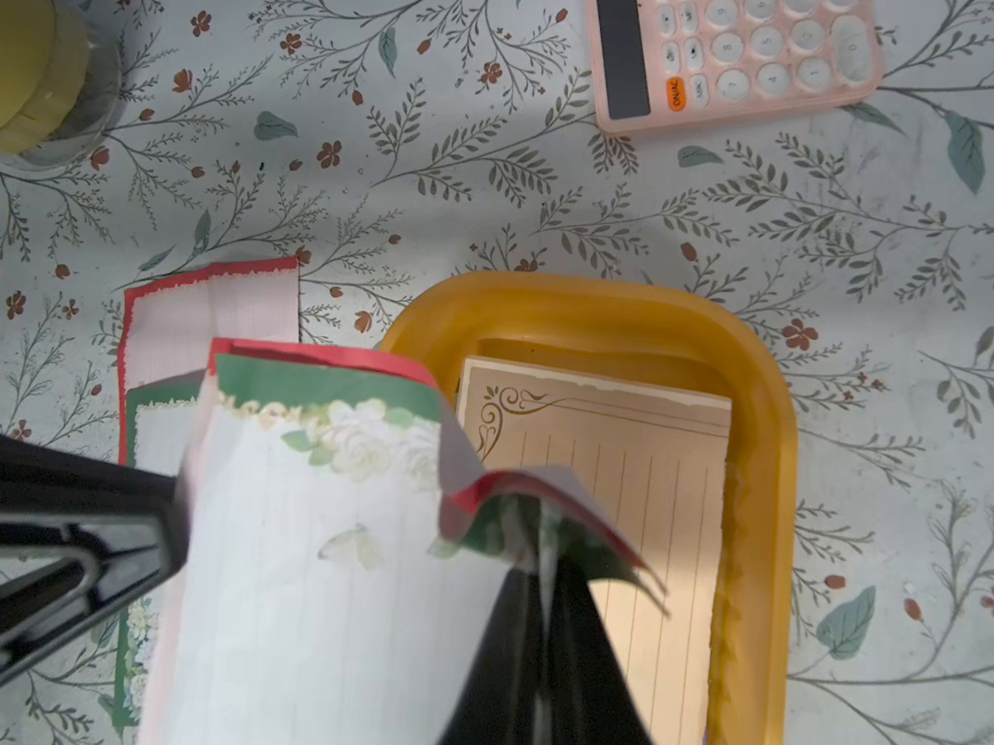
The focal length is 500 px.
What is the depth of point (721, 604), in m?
0.21
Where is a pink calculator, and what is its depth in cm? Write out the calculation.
Position in the image: (741, 33)
Edge pixels: (592, 60), (871, 14)
Size in the image = √((871 − 592)² + (60 − 14)²) = 283 px
Actual size ≈ 14.2 cm
Distance = focal length × actual size ÷ size in the image = 500 × 14.2 ÷ 283 = 25.1 cm
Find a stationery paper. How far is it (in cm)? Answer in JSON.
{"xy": [638, 437], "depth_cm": 23.2}
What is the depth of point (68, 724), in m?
0.28
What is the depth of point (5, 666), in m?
0.09
